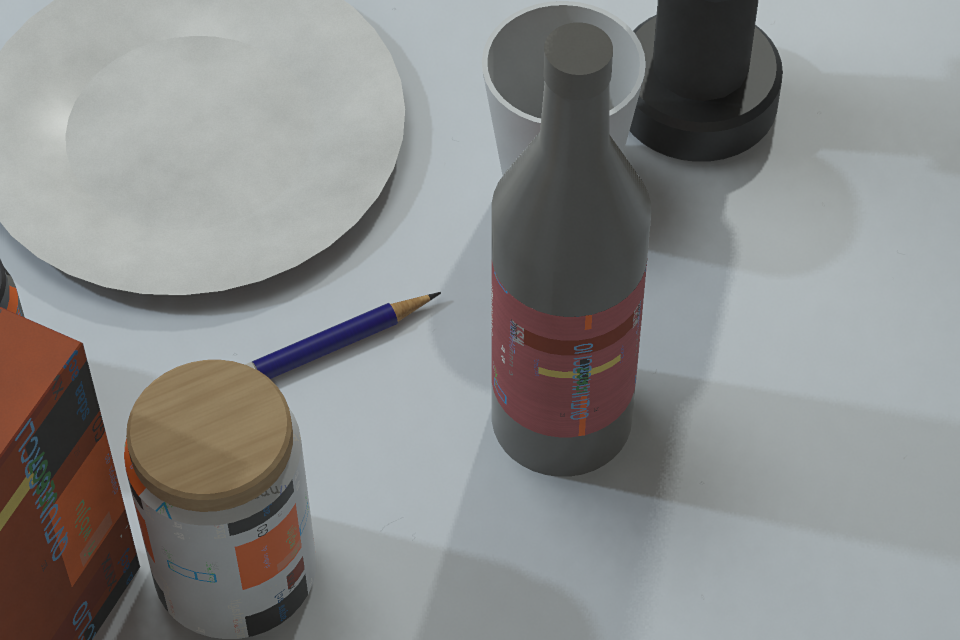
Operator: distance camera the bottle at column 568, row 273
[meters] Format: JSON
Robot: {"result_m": 1.10}
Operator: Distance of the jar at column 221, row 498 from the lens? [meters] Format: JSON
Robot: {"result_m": 1.09}
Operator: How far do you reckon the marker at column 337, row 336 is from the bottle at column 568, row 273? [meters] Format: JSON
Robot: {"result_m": 0.23}
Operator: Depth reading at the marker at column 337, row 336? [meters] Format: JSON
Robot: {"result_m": 1.29}
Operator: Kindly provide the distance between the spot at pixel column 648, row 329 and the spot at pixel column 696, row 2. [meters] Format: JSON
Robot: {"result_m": 0.18}
